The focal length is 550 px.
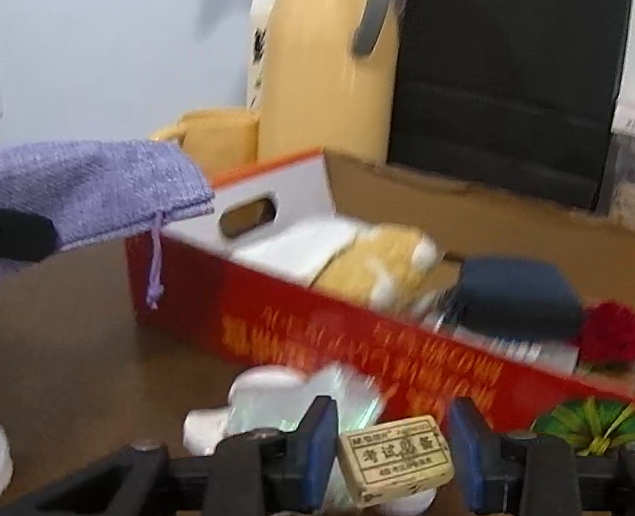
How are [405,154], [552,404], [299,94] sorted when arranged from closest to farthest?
[552,404] → [299,94] → [405,154]

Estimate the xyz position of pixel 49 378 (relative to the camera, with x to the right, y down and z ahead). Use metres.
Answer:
(-0.157, 0.067, 0.285)

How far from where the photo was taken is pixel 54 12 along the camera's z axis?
3.693ft

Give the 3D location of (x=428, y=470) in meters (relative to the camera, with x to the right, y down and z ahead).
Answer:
(0.027, 0.053, 0.127)

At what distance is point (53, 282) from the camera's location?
1.271 ft

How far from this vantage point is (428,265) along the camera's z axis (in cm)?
33.3

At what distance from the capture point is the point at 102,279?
39.7cm

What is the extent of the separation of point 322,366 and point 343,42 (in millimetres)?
337

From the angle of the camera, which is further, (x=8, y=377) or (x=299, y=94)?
(x=299, y=94)

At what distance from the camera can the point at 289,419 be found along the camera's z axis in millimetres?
193

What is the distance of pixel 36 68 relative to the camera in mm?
1232

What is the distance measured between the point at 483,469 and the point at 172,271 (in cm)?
24.5

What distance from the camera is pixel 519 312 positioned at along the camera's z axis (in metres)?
0.25

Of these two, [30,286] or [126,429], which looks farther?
[30,286]

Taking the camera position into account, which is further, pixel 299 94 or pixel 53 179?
pixel 299 94

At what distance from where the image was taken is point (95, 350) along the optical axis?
12.26 inches

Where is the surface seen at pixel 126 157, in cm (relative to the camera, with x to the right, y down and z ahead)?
(-8.1, -4.2, 21.8)

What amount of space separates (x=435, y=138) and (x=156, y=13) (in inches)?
25.77

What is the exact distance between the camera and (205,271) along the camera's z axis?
287mm

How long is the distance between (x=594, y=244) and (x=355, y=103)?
0.26 metres

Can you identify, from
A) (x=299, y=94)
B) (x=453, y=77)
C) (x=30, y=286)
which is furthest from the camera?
(x=453, y=77)

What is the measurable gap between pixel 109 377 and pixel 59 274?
149mm

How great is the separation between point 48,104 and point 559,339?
1.35m
